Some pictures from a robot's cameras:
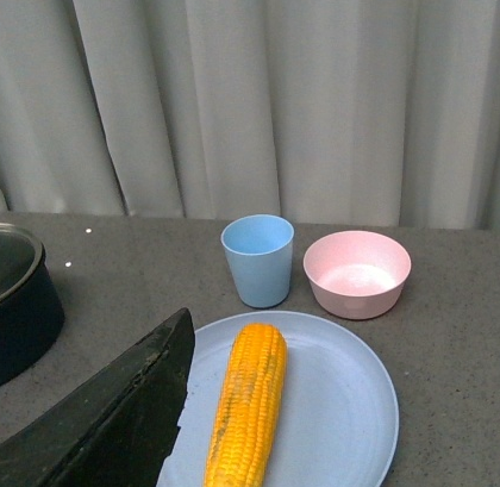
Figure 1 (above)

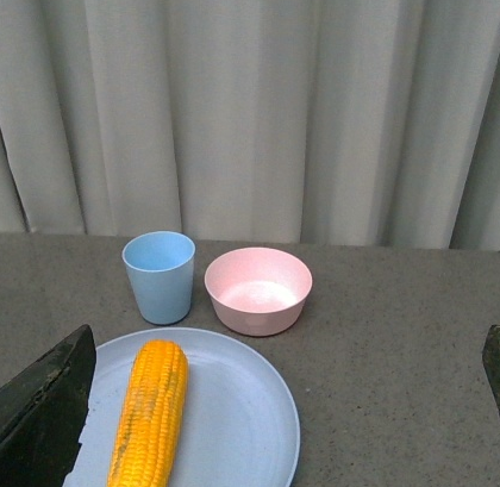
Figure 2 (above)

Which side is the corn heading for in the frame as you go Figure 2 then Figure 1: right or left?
right
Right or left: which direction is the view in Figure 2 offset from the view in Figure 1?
right
